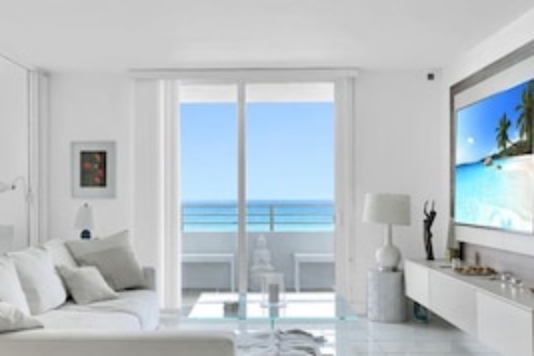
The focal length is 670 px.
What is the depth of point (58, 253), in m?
5.342
